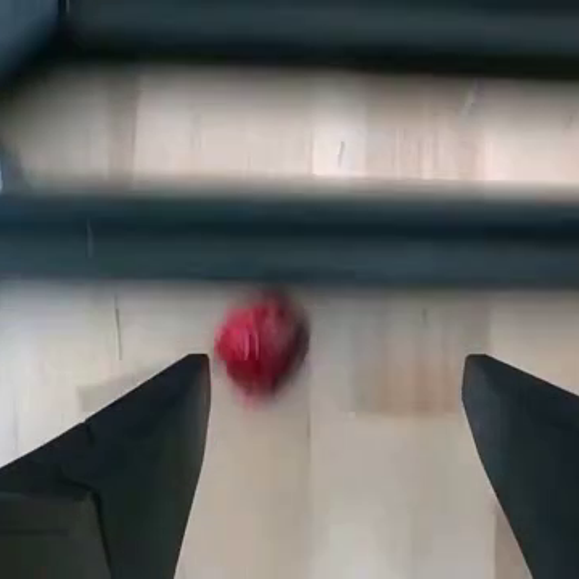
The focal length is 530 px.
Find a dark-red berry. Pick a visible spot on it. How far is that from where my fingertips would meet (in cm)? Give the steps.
Where the fingertips would meet: at (352, 378), depth ≈ 10.9 cm
Dark-red berry: at (259, 341), depth ≈ 11.2 cm
Ahead = object depth - fingertip depth = 11.2 - 10.9 = 0.3 cm
Right of the fingertips ≈ -1.9 cm
Down from the fingertips ≈ -0.7 cm
Distance = √(ahead² + right² + down²) = √(0.3² + (-1.9)² + (-0.7)²) = 2.0 cm
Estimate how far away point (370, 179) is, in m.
0.13
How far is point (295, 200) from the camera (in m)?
0.11
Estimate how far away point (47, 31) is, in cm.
11.1
